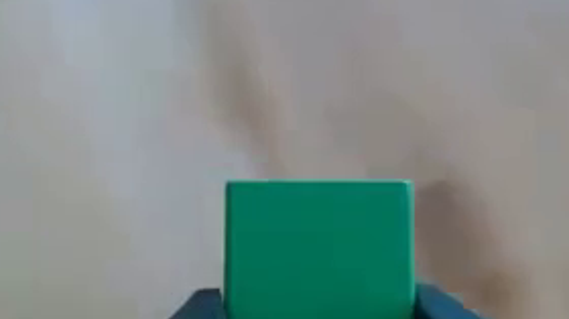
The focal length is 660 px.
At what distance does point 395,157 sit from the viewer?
0.156 m

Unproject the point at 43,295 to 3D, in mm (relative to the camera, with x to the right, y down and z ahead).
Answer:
(-56, 31, 148)

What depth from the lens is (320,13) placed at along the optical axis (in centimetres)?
17.4

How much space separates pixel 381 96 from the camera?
0.163m

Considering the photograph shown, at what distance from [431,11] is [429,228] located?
5.8 cm

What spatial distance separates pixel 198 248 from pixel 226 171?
0.020m

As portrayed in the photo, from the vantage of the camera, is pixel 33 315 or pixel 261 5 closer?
pixel 33 315

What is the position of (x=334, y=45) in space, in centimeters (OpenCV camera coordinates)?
(1.2, -2.8, 17.0)

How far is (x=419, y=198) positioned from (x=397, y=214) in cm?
5.4

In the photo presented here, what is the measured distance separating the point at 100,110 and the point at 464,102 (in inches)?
3.53

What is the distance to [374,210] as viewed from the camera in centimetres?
10.1

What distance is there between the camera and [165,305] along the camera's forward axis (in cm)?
14.5

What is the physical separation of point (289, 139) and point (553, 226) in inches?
2.46

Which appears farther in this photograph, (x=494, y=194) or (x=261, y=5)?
(x=261, y=5)

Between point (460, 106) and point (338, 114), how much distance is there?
1.14 inches

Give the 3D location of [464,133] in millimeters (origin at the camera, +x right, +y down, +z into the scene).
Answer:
(42, -6, 158)

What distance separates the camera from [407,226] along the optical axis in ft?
0.329

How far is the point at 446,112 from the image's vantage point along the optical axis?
0.526 ft

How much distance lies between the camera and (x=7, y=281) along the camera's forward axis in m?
0.150

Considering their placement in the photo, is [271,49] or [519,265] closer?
[519,265]

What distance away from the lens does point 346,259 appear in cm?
10.0
